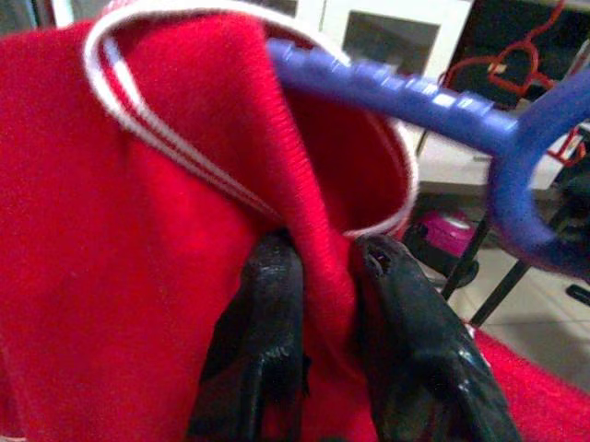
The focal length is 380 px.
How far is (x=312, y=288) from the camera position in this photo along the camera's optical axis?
0.075m

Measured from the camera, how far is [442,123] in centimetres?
6.3

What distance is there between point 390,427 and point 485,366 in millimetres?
19

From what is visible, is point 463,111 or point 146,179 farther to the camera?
point 146,179

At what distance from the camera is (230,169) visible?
86mm

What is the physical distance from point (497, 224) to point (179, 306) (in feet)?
0.273

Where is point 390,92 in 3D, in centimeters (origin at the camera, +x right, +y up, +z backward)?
(1.6, 2.2, -6.3)

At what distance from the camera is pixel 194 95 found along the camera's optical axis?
0.076 metres

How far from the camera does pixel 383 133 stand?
0.253ft

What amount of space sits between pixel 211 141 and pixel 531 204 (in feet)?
0.210

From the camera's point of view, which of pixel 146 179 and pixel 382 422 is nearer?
pixel 382 422

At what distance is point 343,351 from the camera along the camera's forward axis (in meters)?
0.078

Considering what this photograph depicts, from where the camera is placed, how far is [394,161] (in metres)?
0.081

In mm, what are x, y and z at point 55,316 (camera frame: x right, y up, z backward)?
(-83, -33, -128)

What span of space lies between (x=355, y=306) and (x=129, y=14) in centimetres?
7.4

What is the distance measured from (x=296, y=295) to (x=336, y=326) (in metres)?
0.016

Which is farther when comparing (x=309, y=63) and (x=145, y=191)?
(x=145, y=191)

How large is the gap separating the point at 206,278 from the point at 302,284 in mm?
41

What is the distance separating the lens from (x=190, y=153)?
86 mm

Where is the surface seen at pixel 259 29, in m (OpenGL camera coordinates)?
(-0.007, 0.035, -0.068)

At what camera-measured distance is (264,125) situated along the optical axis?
7.1cm
